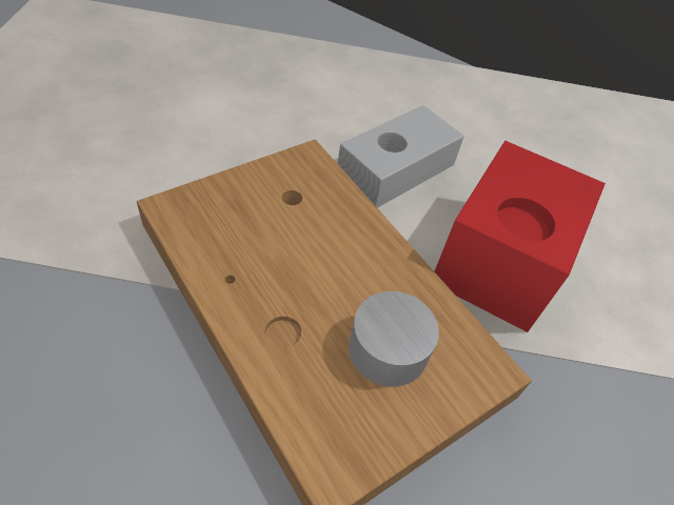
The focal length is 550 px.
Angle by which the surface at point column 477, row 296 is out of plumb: 0 degrees
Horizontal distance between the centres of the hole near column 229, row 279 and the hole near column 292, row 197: 2.6 inches
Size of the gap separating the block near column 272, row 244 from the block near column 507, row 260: 0.3 inches
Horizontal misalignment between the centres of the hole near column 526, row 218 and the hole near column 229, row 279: 5.9 inches
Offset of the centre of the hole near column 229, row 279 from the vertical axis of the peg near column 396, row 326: 3.4 inches
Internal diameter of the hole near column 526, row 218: 1.2 inches
